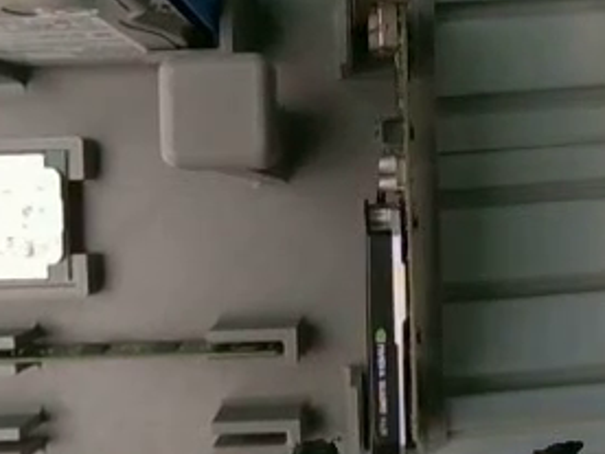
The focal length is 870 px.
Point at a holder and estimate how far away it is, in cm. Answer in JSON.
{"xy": [215, 115], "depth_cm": 22.0}
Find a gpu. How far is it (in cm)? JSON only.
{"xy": [389, 270], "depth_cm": 28.5}
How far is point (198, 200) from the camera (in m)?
0.361
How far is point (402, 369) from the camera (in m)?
0.287
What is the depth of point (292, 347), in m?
0.338
